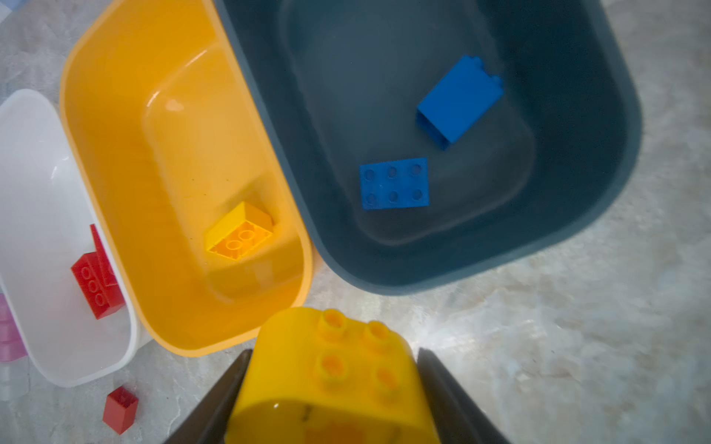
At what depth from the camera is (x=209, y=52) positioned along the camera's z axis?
226 millimetres

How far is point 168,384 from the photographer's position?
294 mm

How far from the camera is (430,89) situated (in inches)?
7.23

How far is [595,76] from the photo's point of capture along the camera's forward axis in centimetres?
11.6

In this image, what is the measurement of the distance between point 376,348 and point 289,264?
16.2cm

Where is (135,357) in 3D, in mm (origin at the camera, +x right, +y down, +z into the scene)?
(-247, 156, 305)

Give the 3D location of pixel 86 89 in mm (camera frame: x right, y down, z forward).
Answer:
(-210, -105, 209)

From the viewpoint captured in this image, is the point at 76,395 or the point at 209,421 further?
the point at 76,395

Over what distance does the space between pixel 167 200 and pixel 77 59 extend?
11.9cm

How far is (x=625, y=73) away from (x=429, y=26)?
0.118 meters

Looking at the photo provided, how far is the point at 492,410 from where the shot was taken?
198 mm

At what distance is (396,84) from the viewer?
0.190m

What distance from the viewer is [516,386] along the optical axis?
0.191m

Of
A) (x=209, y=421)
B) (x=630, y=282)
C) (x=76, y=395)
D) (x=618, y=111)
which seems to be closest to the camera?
(x=209, y=421)

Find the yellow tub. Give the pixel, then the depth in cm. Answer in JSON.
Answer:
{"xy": [115, 173], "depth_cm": 22.0}

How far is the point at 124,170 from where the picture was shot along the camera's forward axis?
227mm

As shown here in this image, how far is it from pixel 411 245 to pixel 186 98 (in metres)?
0.245

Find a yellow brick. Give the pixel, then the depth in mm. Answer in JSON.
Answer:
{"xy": [327, 387], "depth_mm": 65}

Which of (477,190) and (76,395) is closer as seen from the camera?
(477,190)
